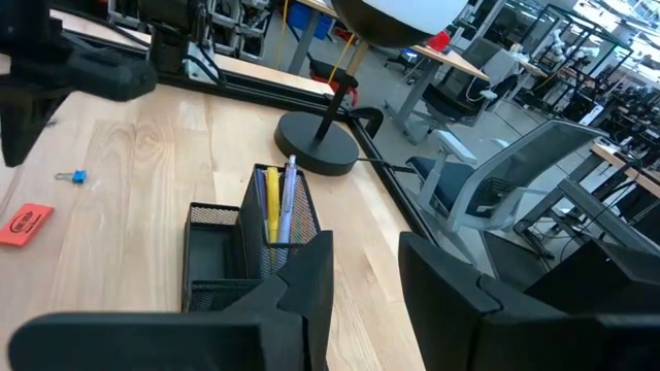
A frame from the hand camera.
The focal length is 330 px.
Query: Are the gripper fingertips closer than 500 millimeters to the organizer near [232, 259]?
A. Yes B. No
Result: A
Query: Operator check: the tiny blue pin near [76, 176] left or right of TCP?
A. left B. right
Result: A
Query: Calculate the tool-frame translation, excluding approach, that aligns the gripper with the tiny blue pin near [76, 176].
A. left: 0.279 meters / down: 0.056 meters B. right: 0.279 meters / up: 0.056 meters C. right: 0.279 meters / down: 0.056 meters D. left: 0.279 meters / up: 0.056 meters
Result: A
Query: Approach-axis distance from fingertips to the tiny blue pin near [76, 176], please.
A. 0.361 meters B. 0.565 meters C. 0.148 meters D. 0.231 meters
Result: D
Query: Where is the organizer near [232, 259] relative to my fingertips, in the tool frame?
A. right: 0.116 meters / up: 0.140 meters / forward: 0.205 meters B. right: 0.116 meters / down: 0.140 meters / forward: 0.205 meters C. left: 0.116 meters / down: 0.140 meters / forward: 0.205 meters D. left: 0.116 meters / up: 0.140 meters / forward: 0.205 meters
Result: C
